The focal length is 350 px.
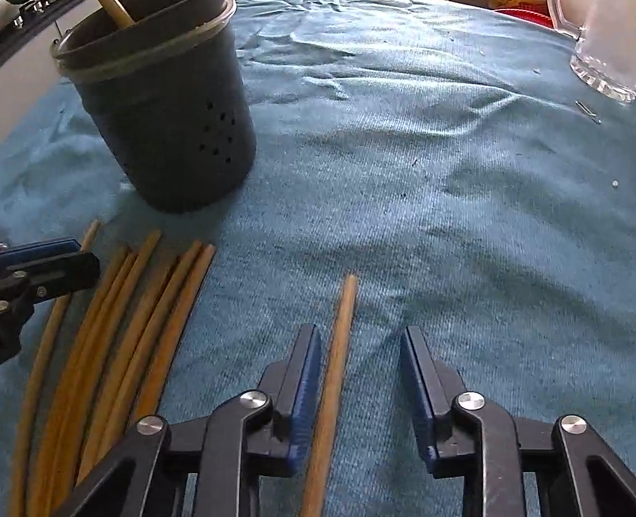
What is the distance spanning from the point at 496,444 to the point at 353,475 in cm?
6.2

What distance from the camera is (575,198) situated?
0.494 ft

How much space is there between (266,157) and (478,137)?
0.124 meters

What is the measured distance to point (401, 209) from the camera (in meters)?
0.157

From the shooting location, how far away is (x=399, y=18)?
0.277 meters

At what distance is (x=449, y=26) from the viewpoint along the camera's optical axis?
0.874ft

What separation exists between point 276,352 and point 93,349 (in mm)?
88

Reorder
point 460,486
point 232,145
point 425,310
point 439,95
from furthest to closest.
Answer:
point 439,95, point 232,145, point 425,310, point 460,486

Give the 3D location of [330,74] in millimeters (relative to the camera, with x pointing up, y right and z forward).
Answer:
(131, 6, 222)

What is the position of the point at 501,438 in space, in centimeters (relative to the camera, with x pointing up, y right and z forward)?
(-4.0, 3.9, 6.0)

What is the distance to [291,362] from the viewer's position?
9.8cm

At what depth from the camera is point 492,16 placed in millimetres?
285

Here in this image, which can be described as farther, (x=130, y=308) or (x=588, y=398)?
(x=130, y=308)

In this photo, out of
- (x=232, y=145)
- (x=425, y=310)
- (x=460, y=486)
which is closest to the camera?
(x=460, y=486)

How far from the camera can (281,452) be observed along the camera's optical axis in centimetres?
6.7

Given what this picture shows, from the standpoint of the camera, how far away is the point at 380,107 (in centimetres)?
19.7

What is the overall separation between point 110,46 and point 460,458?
6.18 inches

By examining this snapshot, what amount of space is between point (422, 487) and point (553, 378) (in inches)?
2.65

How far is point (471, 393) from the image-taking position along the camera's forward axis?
0.077m

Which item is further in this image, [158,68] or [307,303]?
[307,303]

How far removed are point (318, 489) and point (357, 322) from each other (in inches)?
2.60

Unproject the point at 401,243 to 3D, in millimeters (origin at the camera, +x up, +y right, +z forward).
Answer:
(7, 36, 147)

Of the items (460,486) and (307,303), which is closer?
(460,486)
